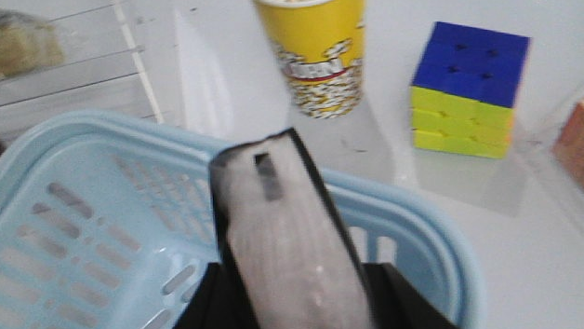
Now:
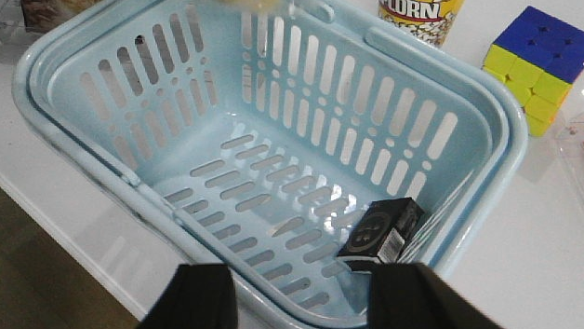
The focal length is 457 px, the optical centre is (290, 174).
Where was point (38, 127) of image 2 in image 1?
out of view
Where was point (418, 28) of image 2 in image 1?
[328, 85]
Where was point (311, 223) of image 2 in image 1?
out of view
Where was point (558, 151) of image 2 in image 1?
[527, 166]
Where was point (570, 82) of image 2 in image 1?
[510, 105]
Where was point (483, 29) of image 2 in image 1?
[405, 44]
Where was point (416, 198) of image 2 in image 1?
hidden
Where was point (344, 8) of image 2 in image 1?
[216, 151]
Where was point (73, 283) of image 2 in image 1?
out of view
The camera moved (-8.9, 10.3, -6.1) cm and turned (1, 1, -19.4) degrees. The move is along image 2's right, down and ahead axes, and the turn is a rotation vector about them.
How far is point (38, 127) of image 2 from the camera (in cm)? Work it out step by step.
Match in image 1: out of view, so can't triangulate
Depth by eye ≈ 29.3 cm
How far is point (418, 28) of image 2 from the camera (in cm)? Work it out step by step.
Match in image 1: (328, 85)
Lens distortion: small
Corrected for the turn = (328, 85) rotated by (-1, -1, 19.4) degrees = (346, 109)
Disparity in y = 109 - 28 = 81 px
Pixels from centre = 109 - 174 = -65 px
Depth = (focal length · move down - pixels from centre · move ahead) / disparity = (457 · 10.3 - (-65) · (-6.1)) / 81 = (4707.1 - 396.5) / 81 = 4310.6 / 81 = 53.2 cm
